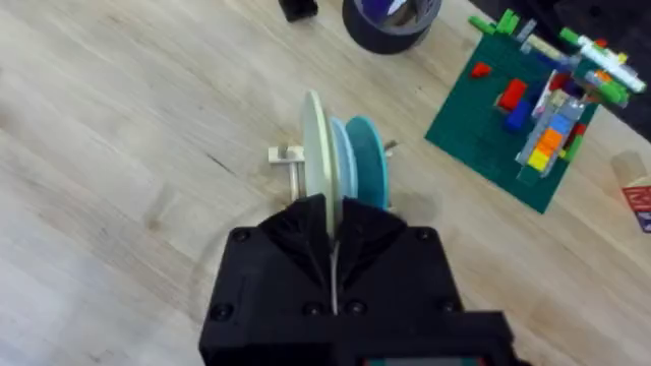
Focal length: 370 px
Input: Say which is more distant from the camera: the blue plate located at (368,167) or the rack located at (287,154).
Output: the rack
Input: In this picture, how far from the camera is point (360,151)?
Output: around 30.0 centimetres
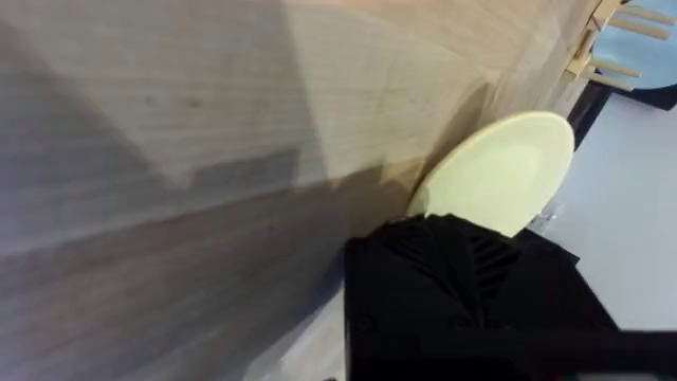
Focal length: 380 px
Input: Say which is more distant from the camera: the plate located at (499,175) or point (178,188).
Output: the plate located at (499,175)
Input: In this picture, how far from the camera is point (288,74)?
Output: around 7.9 centimetres
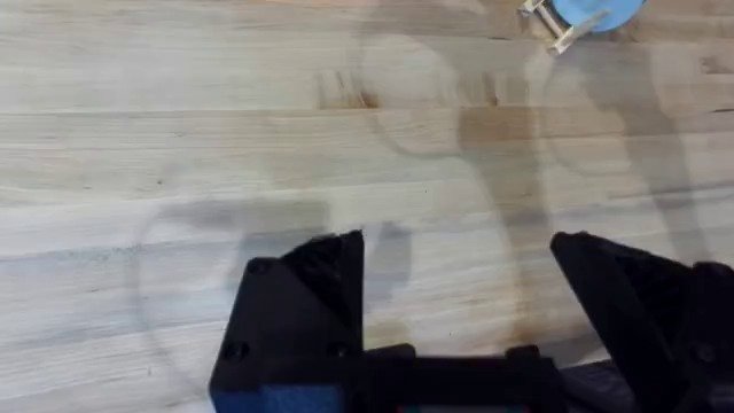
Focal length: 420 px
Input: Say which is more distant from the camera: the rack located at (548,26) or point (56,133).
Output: the rack located at (548,26)
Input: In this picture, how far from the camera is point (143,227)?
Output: around 43.6 centimetres
